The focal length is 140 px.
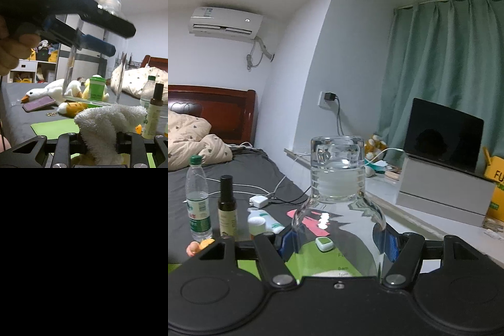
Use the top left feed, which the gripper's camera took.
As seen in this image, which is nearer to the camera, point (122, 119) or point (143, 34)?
point (122, 119)

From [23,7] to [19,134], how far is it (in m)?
0.352

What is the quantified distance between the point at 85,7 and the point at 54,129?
1.314ft

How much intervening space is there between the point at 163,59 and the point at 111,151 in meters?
2.304

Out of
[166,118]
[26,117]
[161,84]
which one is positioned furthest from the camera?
[166,118]

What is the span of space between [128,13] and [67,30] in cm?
300.0

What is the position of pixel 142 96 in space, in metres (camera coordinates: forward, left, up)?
(0.514, -0.232, -0.048)

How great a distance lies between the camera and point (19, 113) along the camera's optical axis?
0.500m

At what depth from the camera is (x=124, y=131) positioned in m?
0.101

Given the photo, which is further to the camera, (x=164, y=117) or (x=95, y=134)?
(x=164, y=117)

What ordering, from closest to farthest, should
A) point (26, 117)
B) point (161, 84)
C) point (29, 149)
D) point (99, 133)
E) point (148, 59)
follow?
point (29, 149) → point (99, 133) → point (161, 84) → point (26, 117) → point (148, 59)

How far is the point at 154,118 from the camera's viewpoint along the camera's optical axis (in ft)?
1.247

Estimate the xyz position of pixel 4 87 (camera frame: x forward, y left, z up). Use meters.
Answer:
(0.897, 0.590, -0.017)

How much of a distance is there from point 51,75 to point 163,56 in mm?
2079

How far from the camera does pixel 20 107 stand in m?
0.565

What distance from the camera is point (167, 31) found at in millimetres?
1944

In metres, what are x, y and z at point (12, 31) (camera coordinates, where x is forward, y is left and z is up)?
(0.131, 0.081, 0.059)

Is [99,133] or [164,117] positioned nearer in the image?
[99,133]

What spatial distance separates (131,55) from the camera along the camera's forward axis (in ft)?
8.472

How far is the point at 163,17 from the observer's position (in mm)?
1985

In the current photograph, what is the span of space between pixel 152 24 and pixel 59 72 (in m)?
1.986

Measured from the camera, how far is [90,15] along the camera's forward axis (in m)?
0.108

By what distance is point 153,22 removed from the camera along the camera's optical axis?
2163 millimetres
